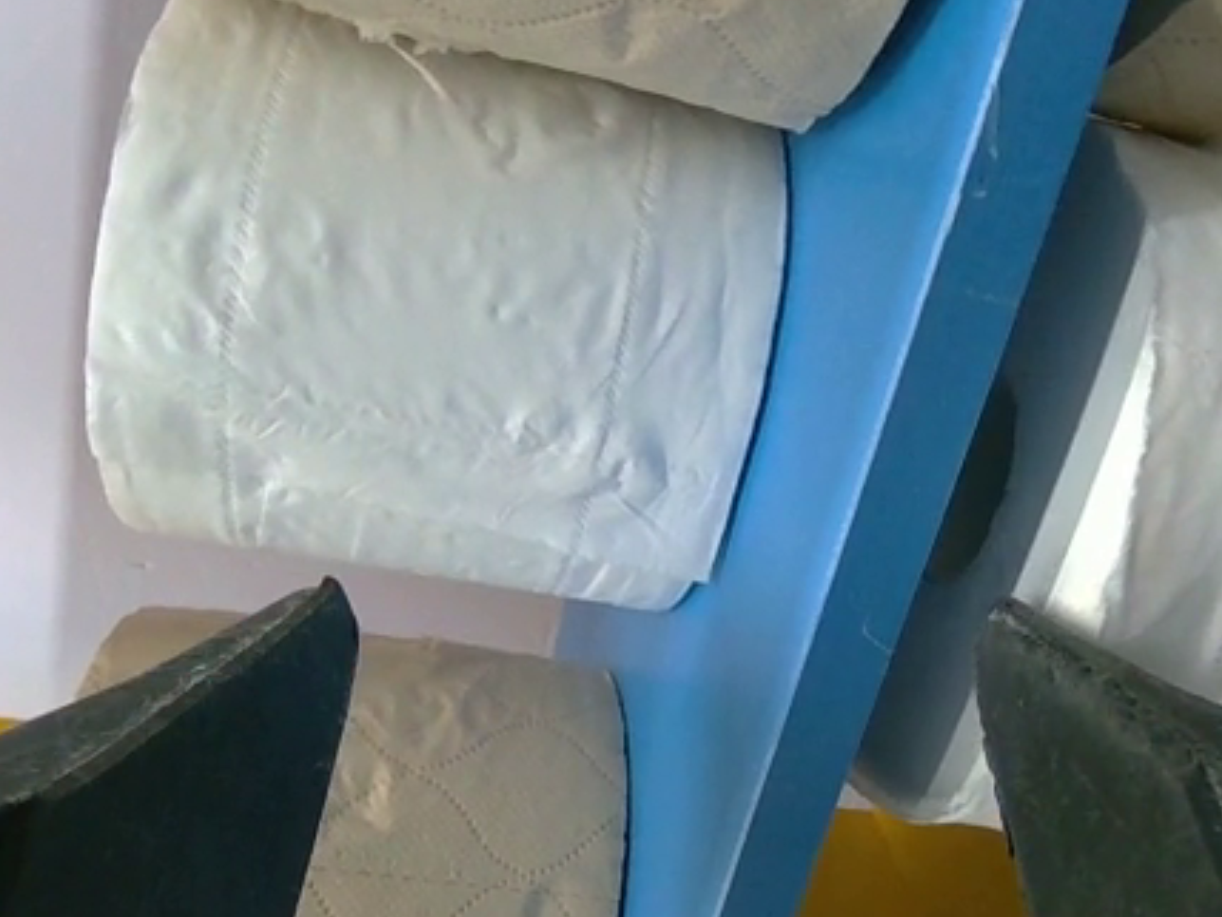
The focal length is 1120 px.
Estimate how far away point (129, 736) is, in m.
0.10
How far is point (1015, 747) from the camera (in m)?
0.13
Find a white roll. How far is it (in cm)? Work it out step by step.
Location: (437, 314)
Endpoints: (100, 241), (765, 374)
Size in the image = √((765 - 100)² + (374 - 241)²) = 678 px
True size ≈ 9.9 cm
Distance from the camera = focal length · true size / size in the image = 1120 · 9.9 / 678 = 16.4 cm
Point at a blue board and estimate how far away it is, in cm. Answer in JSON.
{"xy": [930, 180], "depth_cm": 12.9}
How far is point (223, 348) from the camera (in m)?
0.16
